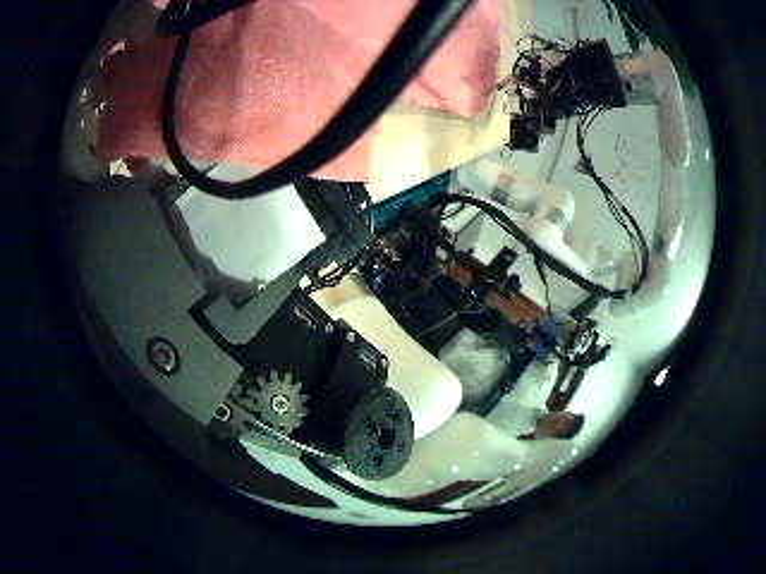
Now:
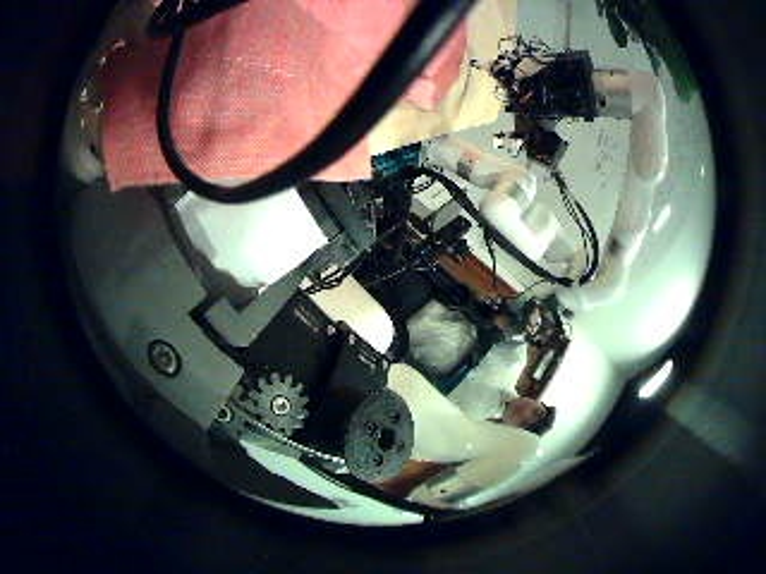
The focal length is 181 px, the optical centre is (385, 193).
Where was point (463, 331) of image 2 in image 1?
[496, 356]
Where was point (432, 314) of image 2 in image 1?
[464, 343]
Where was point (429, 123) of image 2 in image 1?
[458, 145]
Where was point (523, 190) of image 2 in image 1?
[561, 212]
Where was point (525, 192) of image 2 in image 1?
[564, 214]
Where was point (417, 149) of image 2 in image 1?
[448, 175]
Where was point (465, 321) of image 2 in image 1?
[498, 347]
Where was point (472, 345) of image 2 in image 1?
[506, 370]
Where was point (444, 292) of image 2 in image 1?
[475, 318]
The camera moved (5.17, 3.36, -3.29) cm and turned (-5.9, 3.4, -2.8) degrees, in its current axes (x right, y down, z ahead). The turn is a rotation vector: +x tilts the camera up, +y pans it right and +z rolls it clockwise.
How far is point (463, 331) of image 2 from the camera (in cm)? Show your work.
Match in image 1: (496, 356)
Lens distortion: too large to triangulate
Depth by eye ≈ 55.0 cm
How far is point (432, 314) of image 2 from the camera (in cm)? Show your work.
Match in image 1: (464, 343)
Lens distortion: too large to triangulate
Depth by eye ≈ 60.2 cm
